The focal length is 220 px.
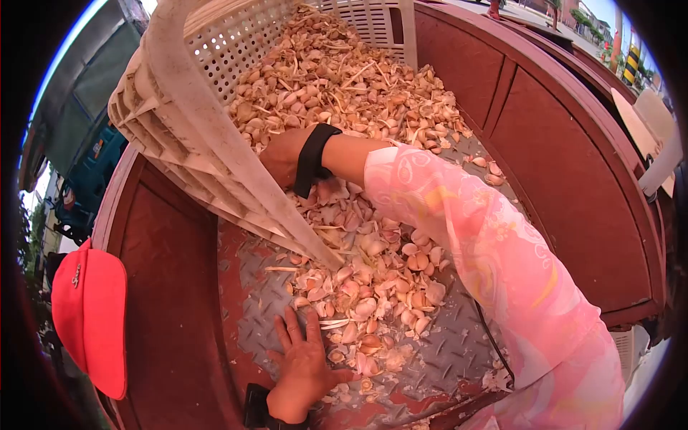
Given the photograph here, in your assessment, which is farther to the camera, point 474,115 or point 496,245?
point 474,115

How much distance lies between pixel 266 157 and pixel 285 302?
0.739 feet

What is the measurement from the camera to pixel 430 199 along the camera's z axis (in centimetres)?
18.6

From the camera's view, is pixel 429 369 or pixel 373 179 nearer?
pixel 373 179

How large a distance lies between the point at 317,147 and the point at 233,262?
0.938 ft

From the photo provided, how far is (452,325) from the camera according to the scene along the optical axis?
28.2 centimetres

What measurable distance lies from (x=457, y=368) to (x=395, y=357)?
0.099 m

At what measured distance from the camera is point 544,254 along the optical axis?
0.127 metres

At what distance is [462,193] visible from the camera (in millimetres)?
175

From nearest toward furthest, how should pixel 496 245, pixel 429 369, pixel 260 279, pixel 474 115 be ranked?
pixel 496 245 < pixel 429 369 < pixel 260 279 < pixel 474 115

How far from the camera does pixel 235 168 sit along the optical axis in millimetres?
106

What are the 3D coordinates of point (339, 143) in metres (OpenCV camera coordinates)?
(-0.014, -0.079, 0.221)

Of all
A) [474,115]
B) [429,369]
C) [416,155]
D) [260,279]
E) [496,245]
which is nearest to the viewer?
[496,245]

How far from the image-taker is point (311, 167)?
230 mm

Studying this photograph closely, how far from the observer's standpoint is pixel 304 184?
23.9 centimetres

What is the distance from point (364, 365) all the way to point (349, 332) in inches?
2.18

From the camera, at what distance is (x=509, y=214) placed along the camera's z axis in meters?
0.155

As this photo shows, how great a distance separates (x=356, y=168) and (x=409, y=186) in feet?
0.198

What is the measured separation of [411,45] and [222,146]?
0.540 m

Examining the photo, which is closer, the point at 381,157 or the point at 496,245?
the point at 496,245

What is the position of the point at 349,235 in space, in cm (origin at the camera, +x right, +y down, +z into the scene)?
(-0.6, 2.4, 33.8)

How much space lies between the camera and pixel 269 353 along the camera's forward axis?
0.290m

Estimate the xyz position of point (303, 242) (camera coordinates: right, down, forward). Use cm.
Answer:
(-4.6, 2.1, 20.4)
